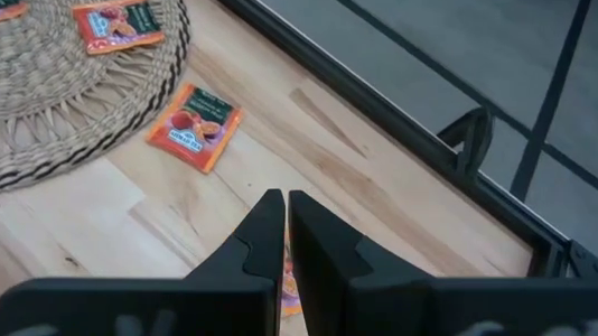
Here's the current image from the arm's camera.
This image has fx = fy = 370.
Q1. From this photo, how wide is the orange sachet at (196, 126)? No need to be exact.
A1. 6 cm

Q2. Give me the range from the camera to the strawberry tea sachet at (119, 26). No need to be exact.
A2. 37 cm

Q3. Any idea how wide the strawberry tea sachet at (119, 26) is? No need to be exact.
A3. 7 cm

